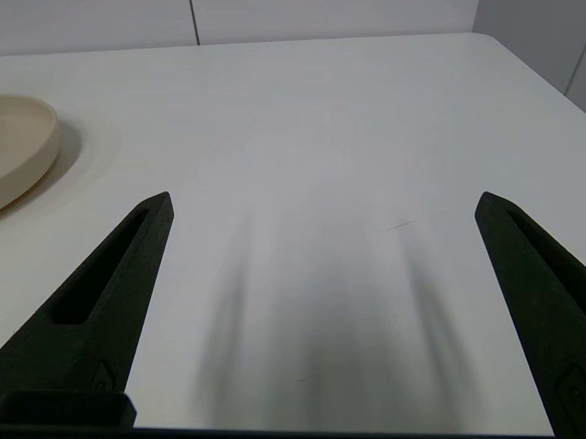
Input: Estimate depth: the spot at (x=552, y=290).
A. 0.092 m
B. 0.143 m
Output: A
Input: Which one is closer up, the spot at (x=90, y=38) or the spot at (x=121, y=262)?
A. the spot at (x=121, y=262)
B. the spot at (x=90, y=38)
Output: A
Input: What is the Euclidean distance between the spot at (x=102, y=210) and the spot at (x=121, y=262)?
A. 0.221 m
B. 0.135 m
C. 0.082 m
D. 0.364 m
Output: A
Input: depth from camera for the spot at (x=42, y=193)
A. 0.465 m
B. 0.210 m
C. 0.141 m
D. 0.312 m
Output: D
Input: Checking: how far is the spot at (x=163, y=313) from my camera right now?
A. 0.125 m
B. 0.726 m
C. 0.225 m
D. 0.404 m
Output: C
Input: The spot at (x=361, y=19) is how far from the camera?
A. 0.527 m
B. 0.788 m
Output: A
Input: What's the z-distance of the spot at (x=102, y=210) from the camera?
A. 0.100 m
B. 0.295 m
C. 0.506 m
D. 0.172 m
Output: B
